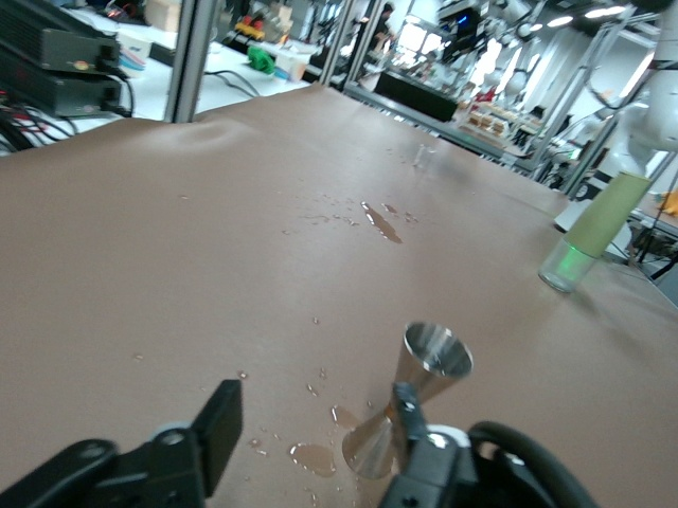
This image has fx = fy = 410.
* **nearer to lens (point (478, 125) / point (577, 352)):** point (577, 352)
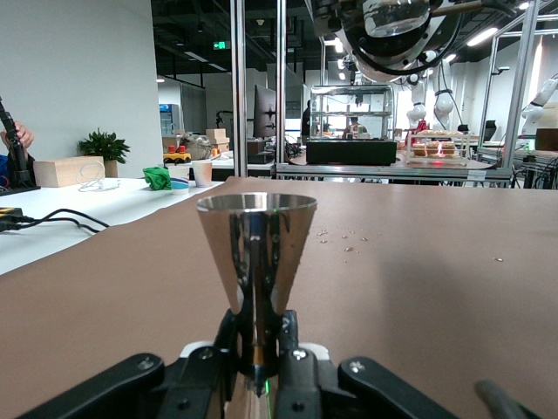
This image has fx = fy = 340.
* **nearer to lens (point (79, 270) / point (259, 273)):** point (259, 273)
